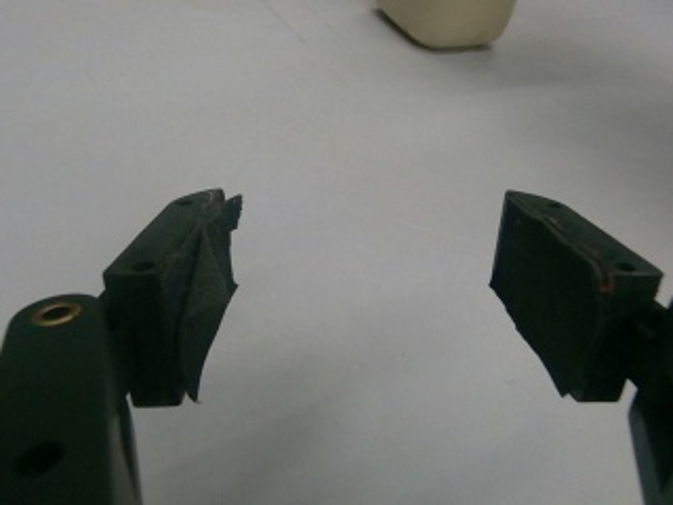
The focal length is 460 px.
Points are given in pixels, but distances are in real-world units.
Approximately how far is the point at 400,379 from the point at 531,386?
47 millimetres

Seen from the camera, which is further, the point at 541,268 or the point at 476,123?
the point at 476,123

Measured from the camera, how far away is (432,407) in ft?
0.47

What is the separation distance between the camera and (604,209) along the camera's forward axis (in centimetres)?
23.1

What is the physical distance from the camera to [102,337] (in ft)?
0.21

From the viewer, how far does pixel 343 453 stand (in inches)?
5.04

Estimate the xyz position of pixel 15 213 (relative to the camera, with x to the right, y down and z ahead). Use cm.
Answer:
(-11.3, -1.4, 16.0)

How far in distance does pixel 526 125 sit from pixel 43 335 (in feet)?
0.90

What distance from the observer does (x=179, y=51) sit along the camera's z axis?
252 millimetres

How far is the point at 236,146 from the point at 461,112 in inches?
5.40

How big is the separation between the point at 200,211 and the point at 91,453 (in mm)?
54

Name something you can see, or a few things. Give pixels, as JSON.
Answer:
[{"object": "cup", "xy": [446, 19]}]

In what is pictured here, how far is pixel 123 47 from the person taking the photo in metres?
0.24

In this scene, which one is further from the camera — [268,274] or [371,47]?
[371,47]

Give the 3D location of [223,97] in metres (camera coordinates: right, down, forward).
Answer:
(-0.057, -0.078, 0.231)

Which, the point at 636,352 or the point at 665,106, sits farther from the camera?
the point at 665,106

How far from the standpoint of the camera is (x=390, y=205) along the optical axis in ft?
0.66

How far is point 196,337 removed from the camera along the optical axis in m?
0.09
